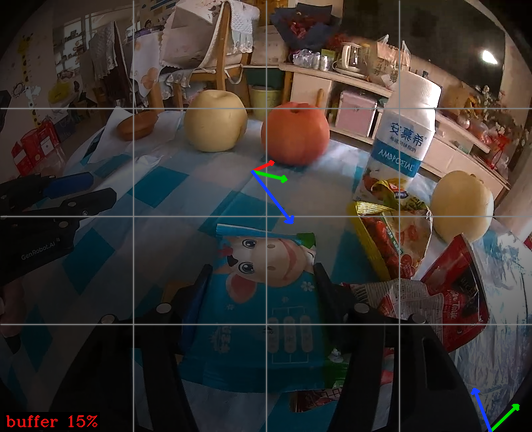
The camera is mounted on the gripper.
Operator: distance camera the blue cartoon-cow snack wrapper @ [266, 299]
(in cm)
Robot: Approximately 9.2 cm
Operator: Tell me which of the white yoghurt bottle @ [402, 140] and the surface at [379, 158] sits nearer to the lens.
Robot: The white yoghurt bottle @ [402, 140]
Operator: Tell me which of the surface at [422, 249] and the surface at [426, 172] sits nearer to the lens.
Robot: The surface at [422, 249]
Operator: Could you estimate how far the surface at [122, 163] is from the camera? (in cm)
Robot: Approximately 23.6 cm
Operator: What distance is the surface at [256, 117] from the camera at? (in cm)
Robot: Approximately 138.7 cm
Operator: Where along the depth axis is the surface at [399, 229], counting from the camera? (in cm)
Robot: Approximately 12.8 cm
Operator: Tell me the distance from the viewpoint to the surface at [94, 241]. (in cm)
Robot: Approximately 14.9 cm
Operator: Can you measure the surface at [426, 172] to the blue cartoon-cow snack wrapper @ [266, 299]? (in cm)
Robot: Approximately 145.0 cm
